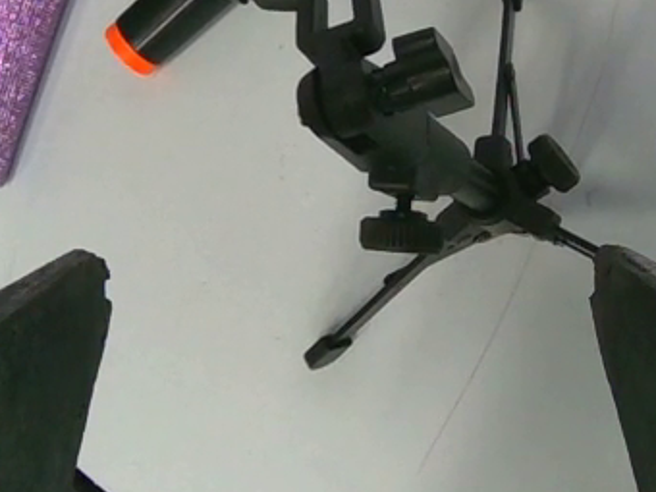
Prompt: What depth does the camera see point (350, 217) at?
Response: 38.5 centimetres

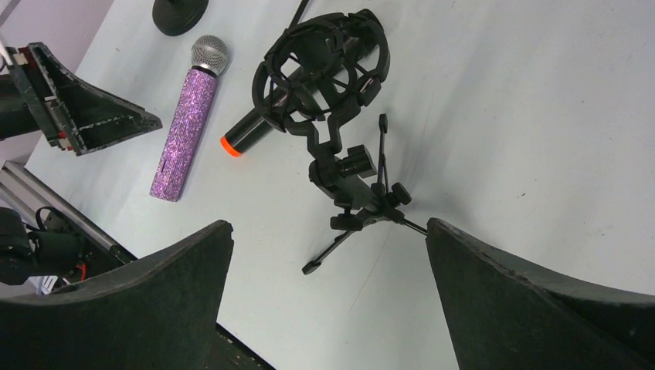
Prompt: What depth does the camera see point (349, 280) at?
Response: 35.9 centimetres

